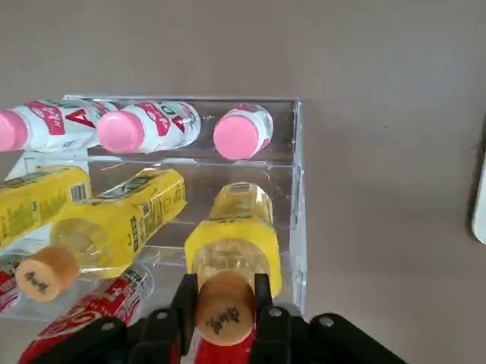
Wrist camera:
open gripper how much for the slim yellow bottle at <102, 231>?
A: 6.5 cm
B: 33.2 cm
C: 19.3 cm
D: 11.2 cm
A: 6.5 cm
how far away is the slim yellow bottle at <102, 231> from the camera in this shot
A: 30.9 cm
B: 21.8 cm
B: 21.8 cm
